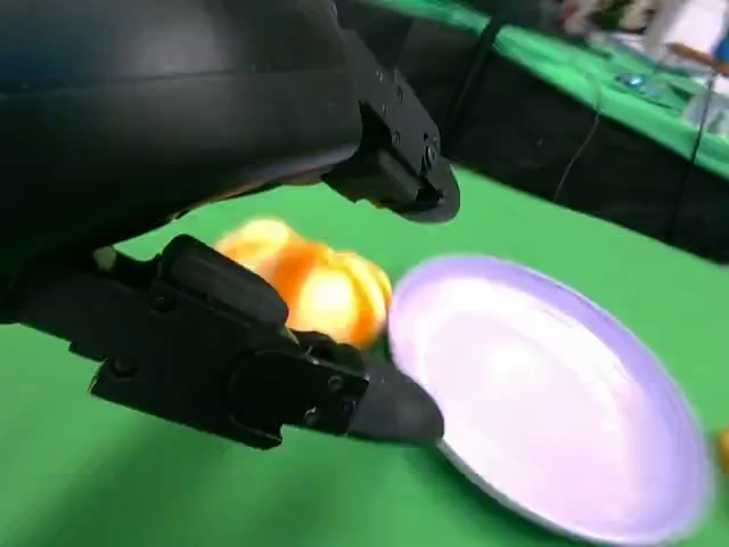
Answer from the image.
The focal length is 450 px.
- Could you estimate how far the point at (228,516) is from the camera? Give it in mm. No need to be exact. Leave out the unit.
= 176
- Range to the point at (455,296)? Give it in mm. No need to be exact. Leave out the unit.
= 323
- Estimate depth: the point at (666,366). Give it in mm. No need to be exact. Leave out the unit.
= 349
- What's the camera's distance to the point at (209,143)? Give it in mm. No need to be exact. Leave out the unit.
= 63
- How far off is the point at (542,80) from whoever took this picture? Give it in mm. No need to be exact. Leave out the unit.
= 760
